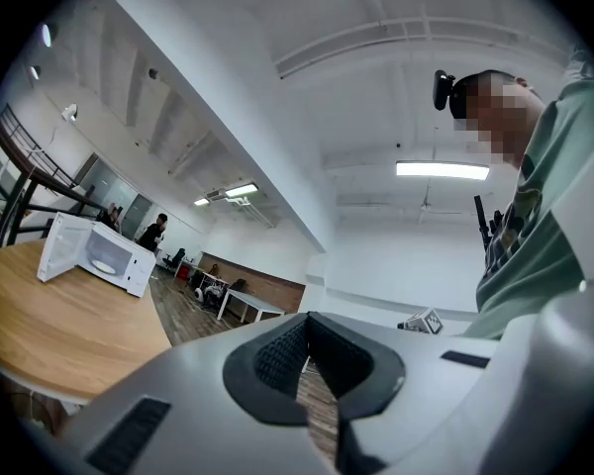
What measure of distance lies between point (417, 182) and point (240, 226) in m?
5.178

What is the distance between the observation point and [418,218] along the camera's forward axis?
7.894ft

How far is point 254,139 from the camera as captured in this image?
131.9 centimetres

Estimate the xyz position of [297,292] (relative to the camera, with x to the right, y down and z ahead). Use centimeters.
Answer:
(0.5, 118.9, 312.4)

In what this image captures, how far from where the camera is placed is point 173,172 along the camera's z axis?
449.9 cm

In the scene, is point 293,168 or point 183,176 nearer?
point 293,168

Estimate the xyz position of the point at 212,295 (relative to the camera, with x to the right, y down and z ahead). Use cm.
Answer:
(-207.0, 140.6, 327.4)

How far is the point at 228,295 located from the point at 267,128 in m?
3.183

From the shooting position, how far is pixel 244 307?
3.541m

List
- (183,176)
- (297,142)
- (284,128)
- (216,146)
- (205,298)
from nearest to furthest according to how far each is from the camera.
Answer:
(284,128), (297,142), (216,146), (205,298), (183,176)

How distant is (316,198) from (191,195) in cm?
571.0

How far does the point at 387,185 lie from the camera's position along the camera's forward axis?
2331mm

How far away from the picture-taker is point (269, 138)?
149.0 cm

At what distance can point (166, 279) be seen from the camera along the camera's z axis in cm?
373.1

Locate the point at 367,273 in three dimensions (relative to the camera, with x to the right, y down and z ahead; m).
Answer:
(1.266, 0.652, 2.487)

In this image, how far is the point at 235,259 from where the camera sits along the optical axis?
4484mm

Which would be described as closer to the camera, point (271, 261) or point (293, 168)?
point (293, 168)

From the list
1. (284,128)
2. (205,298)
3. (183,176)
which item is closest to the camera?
(284,128)

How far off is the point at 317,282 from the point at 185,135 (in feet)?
15.803

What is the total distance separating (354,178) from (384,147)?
2.467ft

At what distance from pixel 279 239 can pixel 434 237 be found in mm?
3514

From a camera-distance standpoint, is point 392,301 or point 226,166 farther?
point 226,166

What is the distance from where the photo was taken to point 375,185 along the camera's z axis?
2445 millimetres
